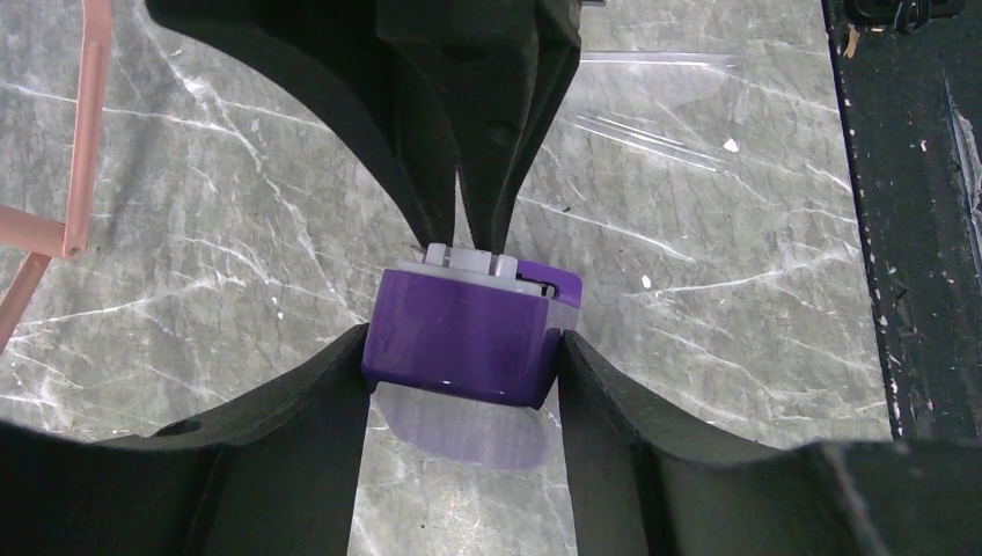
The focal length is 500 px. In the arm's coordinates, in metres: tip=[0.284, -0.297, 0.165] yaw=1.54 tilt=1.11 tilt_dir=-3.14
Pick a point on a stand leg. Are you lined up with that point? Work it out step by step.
Stand leg: pixel (81, 129)
Going straight down, the gripper lands at: (469, 339)
Error right in the image ≈ -0.200 m
Error up in the image ≈ 0.108 m
Image right, in the arm's axes = (cos(yaw), sin(yaw)) = (cos(1.54), sin(1.54)) = (0.031, 1.000)
Image up, in the arm's axes = (-sin(yaw), cos(yaw)) = (-1.000, 0.031)
Move = error right · image right + error up · image up = -0.200 · (0.031, 1.000) + 0.108 · (-1.000, 0.031) = (-0.114, -0.197) m
Target = tip + move = (0.284, -0.297) + (-0.114, -0.197) = (0.170, -0.494) m
Distance to move = √((-0.114)² + (-0.197)²) = 0.228 m
Lined up (within 0.02 m)? 0.228 ≥ 0.02, so no
